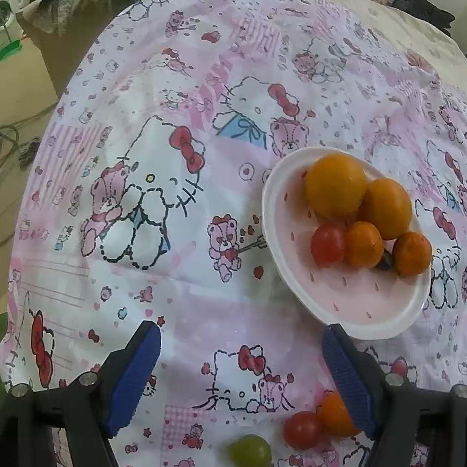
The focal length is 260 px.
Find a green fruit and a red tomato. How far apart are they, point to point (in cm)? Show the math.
Green fruit: pixel (250, 454), depth: about 14.1 cm
Red tomato: pixel (328, 243), depth: about 20.9 cm
Offset across the image: about 15.9 cm
Depth offset = 20.9 - 14.1 = 6.8 cm
Total distance = sqrt(offset across the image^2 + depth offset^2) = sqrt(15.9^2 + 6.8^2) = 17.3 cm
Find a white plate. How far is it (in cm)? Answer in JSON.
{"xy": [293, 278], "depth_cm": 19.1}
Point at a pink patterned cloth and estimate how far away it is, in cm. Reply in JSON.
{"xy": [162, 223], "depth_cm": 18.3}
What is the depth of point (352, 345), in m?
0.092
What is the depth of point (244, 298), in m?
0.200
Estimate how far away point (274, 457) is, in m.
0.159
